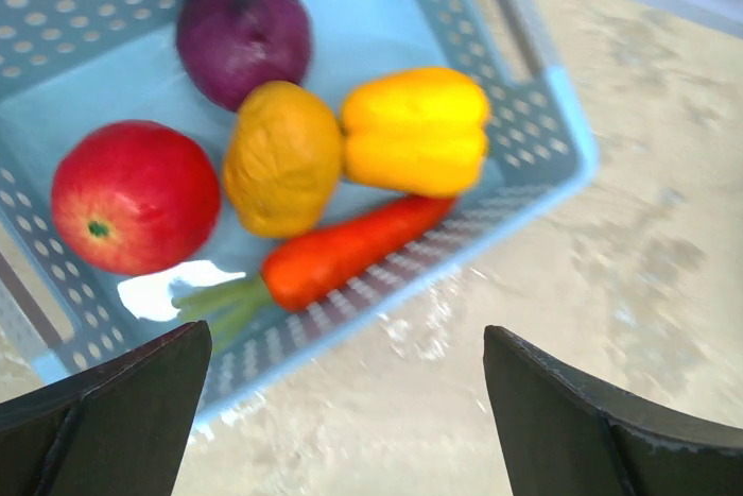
**Question:** Which edge of the photo, right or left, is the red plastic apple nearer to?
(A) right (B) left
**Answer:** B

**Question:** Which side of the yellow fruit at x=284, y=151 would I tap, right or left as seen in the image, to move it closer to the red plastic apple?
(A) right (B) left
**Answer:** A

**Question:** If y coordinates were measured upward from the bottom edge of the photo, which of the red plastic apple or the purple plastic onion would have the larger y?
(A) the purple plastic onion (B) the red plastic apple
**Answer:** A

**Question:** The purple plastic onion would fall on which page of a book spread, right or left, if the image is printed mirrored?
(A) left (B) right
**Answer:** B

**Question:** Which vertical edge of the frame is not the closest one to the purple plastic onion, right or left?
(A) left (B) right
**Answer:** B

